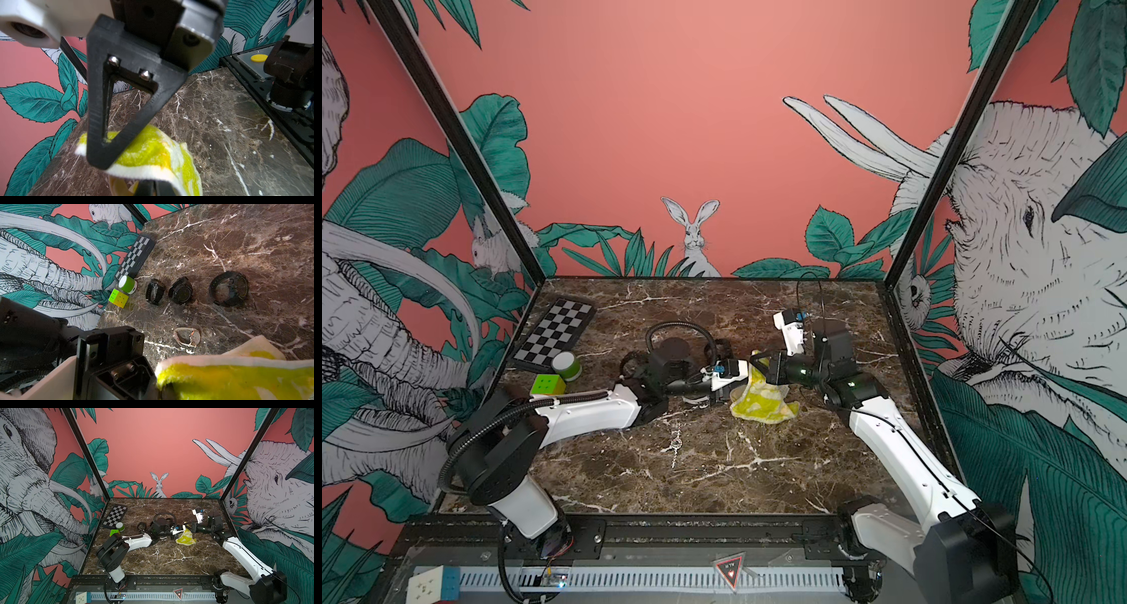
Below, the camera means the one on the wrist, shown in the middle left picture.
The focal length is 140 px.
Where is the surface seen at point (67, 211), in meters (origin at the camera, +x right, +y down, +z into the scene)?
(-0.384, -0.360, 0.585)

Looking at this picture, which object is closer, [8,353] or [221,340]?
[8,353]

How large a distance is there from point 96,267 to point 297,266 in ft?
2.419

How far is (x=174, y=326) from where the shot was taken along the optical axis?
0.380 meters

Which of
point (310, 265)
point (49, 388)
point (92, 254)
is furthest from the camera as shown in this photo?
point (92, 254)

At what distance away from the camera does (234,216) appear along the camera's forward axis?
0.377 meters

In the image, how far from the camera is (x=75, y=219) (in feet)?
1.999

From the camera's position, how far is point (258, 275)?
11.17 inches

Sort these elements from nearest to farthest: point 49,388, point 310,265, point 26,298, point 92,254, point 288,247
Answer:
point 49,388, point 310,265, point 288,247, point 26,298, point 92,254

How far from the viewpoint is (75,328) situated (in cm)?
20.4

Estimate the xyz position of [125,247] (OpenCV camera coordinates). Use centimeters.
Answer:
(-17.9, -28.8, 77.9)

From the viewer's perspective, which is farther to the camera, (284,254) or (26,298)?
(26,298)

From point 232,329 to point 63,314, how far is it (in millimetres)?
715

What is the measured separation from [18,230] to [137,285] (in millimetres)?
470

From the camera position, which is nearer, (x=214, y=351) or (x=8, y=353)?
(x=8, y=353)

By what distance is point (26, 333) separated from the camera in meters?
0.138

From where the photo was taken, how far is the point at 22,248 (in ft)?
1.730

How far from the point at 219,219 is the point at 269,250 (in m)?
0.182

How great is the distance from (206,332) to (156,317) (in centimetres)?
17.4

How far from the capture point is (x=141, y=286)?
56.8 cm

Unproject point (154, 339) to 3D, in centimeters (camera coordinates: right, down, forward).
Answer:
(-0.8, 10.7, 41.4)

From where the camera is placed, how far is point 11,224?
1.630 ft

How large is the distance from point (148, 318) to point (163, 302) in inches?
2.95
